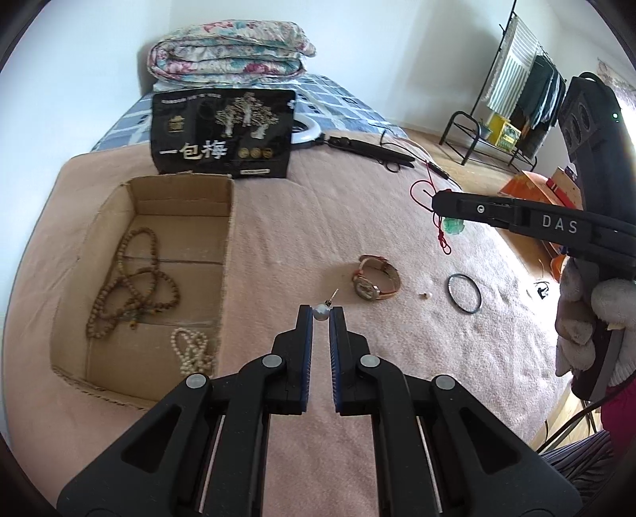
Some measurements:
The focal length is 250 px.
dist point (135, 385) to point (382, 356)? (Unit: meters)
~0.256 m
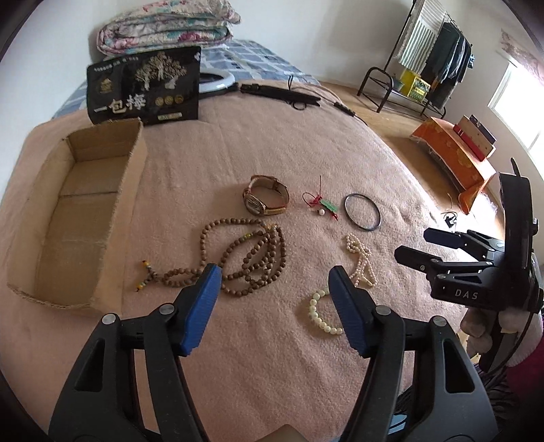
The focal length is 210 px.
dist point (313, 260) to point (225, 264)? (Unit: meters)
~0.104 m
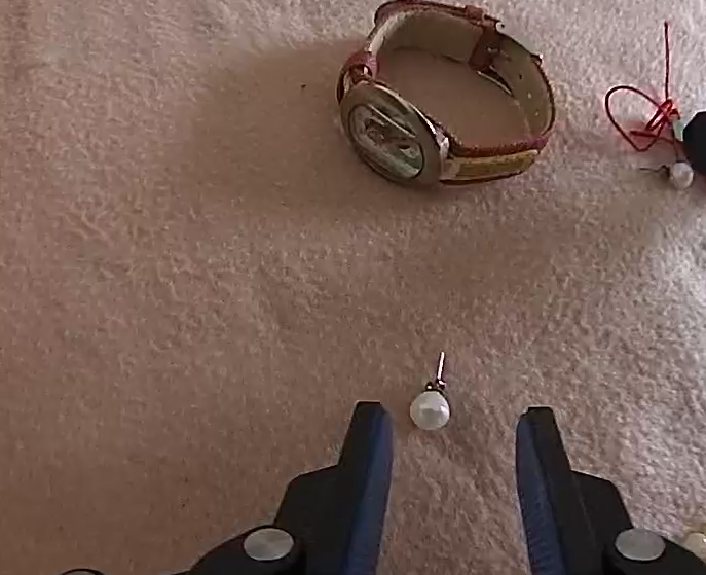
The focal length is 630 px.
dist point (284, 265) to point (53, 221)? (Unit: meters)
~0.062 m
